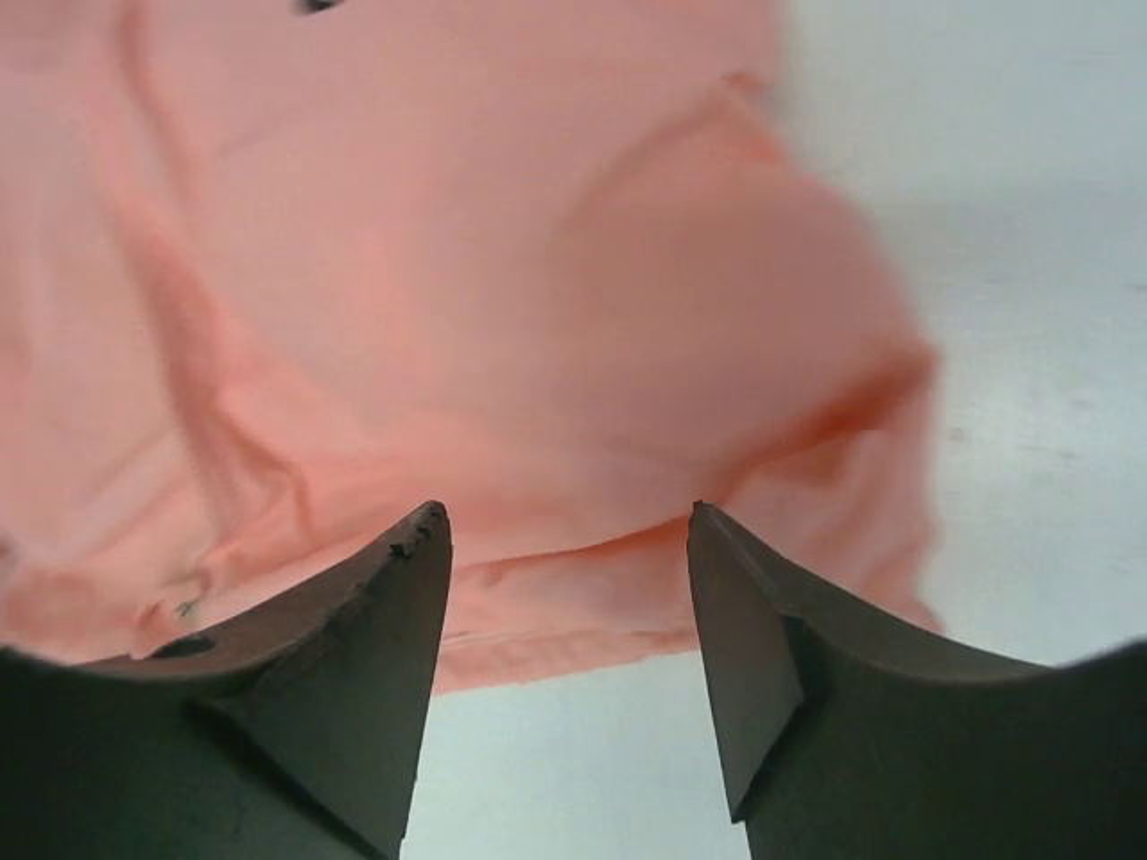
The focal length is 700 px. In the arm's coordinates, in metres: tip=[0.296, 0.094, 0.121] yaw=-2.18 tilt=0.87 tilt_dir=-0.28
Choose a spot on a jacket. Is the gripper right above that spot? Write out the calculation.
Jacket: at (448, 269)
Going straight down, the gripper lands at: (666, 469)
Error right in the image ≈ -0.076 m
Error up in the image ≈ 0.068 m
Image right, in the arm's axes = (cos(yaw), sin(yaw)) = (cos(-2.18), sin(-2.18)) = (-0.572, -0.820)
Image up, in the arm's axes = (-sin(yaw), cos(yaw)) = (0.820, -0.572)
Move = error right × image right + error up × image up = -0.076 × (-0.572, -0.820) + 0.068 × (0.820, -0.572) = (0.099, 0.023) m
New position = tip + move = (0.296, 0.094) + (0.099, 0.023) = (0.395, 0.117) m
Length of the move = √(0.099² + 0.023²) = 0.102 m
Lined up (within 0.02 m)? 0.102 ≥ 0.02, so no
